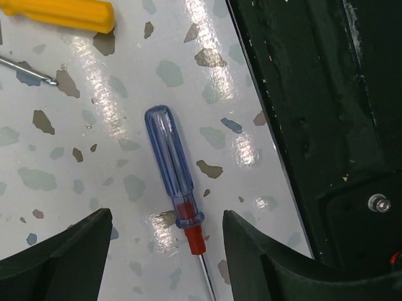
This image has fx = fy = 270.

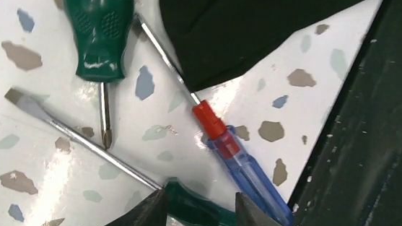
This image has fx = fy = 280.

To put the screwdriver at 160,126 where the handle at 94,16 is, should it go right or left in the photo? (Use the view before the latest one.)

Left.

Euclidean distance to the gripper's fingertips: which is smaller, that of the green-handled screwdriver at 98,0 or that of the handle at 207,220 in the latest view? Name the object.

The handle.

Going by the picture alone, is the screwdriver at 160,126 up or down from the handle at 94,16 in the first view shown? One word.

Down.

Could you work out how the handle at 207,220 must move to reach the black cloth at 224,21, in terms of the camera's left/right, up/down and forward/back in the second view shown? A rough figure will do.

0 inches to the right / 4 inches up / 1 inch back.

